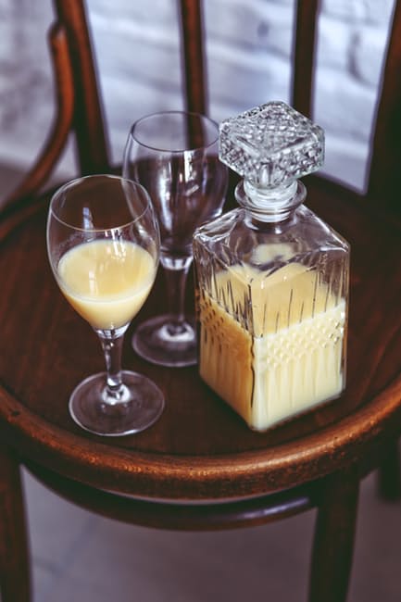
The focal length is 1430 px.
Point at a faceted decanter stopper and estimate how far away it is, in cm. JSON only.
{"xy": [271, 145], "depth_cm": 91.5}
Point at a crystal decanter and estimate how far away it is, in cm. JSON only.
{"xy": [271, 277], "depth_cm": 94.5}
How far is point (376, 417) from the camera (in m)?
1.006
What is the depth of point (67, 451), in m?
0.993
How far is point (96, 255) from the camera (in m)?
0.946
